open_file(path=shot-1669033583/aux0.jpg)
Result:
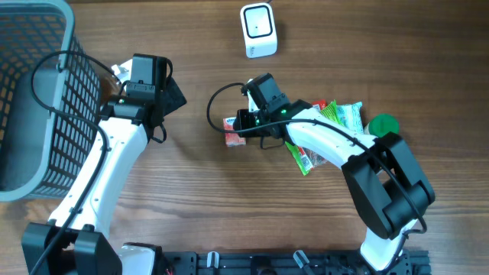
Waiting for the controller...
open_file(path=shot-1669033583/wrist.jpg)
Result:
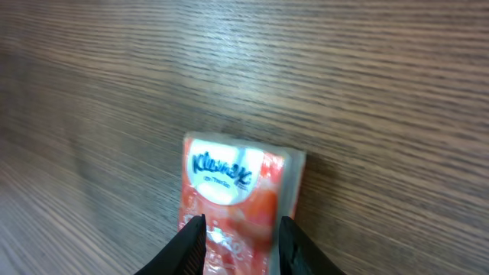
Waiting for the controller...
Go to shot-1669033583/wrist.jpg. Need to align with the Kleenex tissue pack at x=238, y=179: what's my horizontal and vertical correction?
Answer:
Shift it 0.1 centimeters to the left and 1.4 centimeters up.
